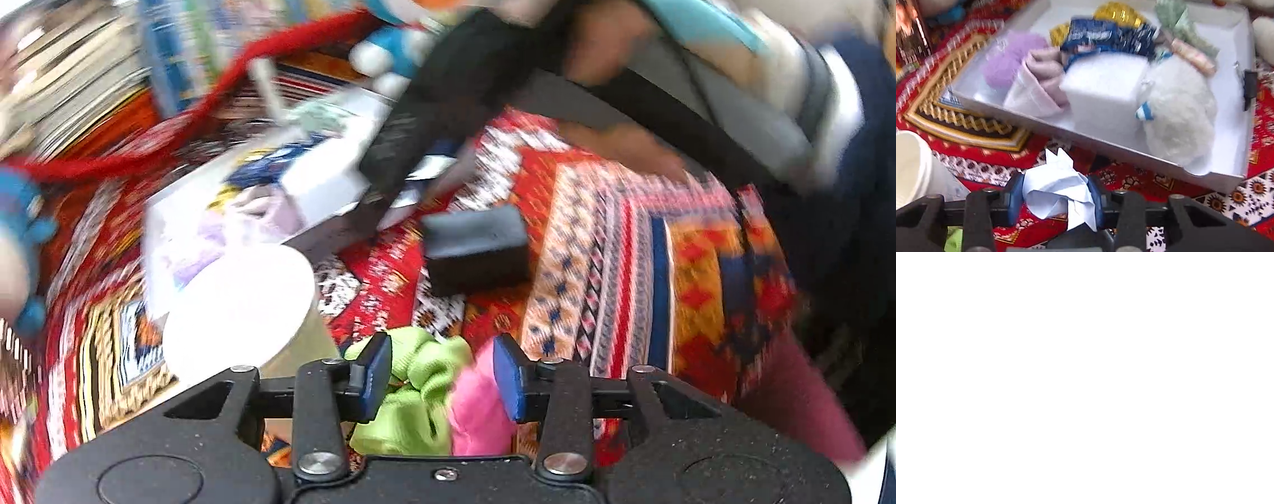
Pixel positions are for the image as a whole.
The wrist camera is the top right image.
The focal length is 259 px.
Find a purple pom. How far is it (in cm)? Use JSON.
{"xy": [1006, 58], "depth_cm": 27.2}
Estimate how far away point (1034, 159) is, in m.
0.24
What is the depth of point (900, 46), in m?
0.42
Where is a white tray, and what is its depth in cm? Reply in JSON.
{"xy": [1238, 145], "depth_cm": 17.6}
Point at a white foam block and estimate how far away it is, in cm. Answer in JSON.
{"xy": [1103, 93], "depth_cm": 19.3}
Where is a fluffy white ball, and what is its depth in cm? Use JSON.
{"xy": [1179, 117], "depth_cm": 16.4}
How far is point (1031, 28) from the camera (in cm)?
36.7
